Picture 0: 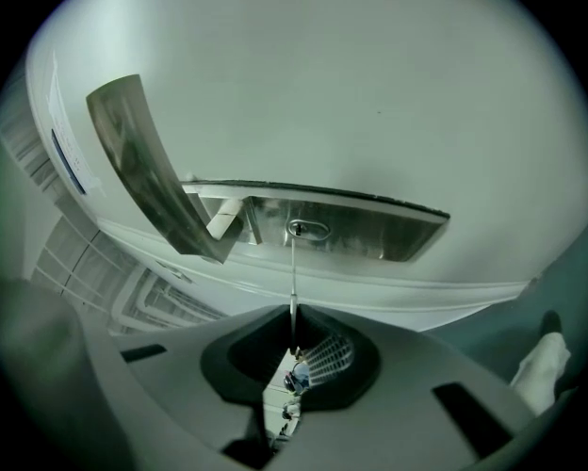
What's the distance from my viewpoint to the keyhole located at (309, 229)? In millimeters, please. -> 125
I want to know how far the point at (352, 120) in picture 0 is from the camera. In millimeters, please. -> 63
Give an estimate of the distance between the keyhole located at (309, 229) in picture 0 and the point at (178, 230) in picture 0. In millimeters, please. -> 100
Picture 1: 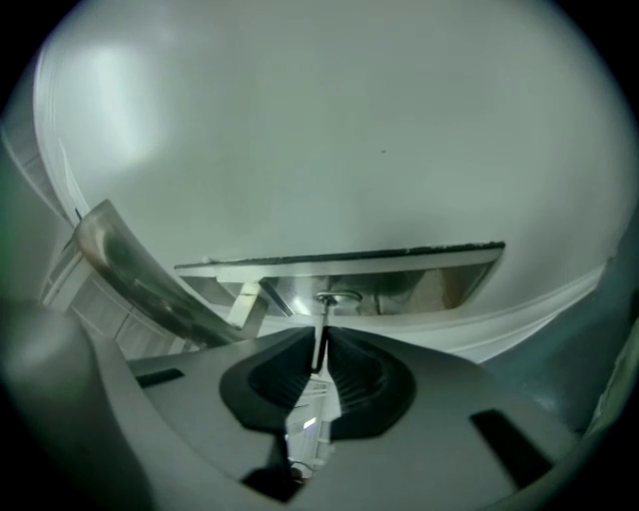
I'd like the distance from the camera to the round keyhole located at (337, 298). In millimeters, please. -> 122
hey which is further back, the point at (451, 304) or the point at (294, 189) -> point at (451, 304)
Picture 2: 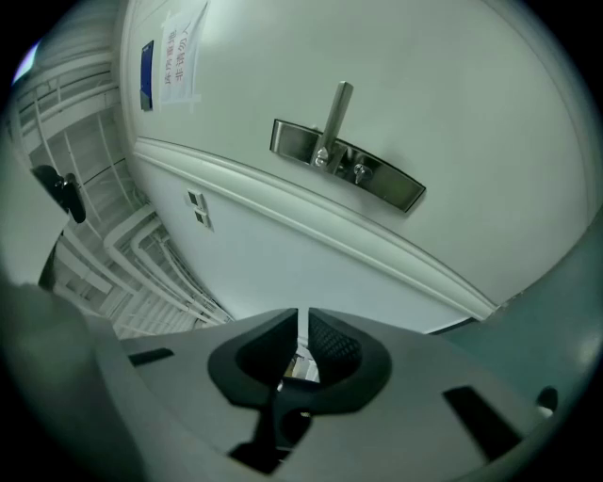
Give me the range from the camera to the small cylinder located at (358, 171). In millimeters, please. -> 249
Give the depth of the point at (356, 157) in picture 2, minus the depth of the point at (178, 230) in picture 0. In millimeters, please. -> 157
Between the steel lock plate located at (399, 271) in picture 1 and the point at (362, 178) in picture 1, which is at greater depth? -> steel lock plate located at (399, 271) in picture 1
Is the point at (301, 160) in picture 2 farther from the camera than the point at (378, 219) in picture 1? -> Yes
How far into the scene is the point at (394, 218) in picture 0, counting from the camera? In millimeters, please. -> 98
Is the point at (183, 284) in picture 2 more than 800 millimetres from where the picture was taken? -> Yes
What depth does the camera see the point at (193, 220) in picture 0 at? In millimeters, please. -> 83
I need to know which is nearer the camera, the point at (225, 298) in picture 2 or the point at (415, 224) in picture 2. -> point at (415, 224) in picture 2
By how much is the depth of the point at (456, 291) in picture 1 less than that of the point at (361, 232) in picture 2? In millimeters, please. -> 251
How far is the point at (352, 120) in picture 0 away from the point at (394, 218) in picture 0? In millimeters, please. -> 77
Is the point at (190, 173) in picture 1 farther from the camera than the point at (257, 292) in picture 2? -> No
